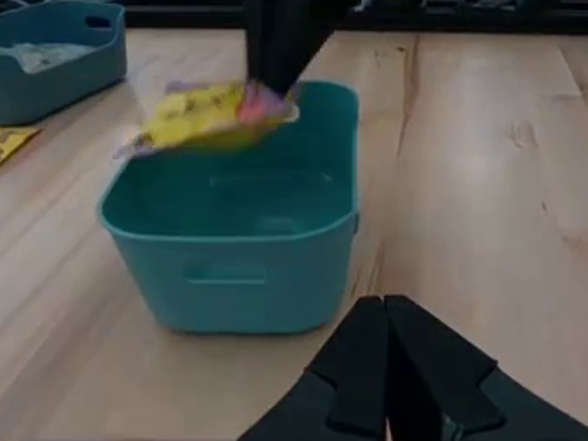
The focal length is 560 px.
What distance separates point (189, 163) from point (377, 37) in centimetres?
35.4

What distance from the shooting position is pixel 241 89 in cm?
23.3

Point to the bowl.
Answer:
(236,230)

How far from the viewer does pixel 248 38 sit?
0.834 ft

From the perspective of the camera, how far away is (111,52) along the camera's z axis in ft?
1.627

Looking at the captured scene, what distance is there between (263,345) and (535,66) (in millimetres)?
391

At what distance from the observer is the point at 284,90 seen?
0.256 metres

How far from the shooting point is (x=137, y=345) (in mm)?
245

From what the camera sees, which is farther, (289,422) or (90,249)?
(90,249)

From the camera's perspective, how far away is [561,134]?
0.381 m

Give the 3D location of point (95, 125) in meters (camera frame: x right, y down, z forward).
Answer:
(-0.151, -0.073, 0.439)

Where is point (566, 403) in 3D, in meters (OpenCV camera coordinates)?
(0.102, 0.069, 0.203)

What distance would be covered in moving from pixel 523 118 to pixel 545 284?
190mm

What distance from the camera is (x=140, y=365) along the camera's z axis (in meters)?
0.234

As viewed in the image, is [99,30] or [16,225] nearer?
[16,225]

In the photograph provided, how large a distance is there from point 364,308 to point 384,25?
55.7cm

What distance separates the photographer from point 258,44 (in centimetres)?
24.8

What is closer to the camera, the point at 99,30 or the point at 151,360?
the point at 151,360
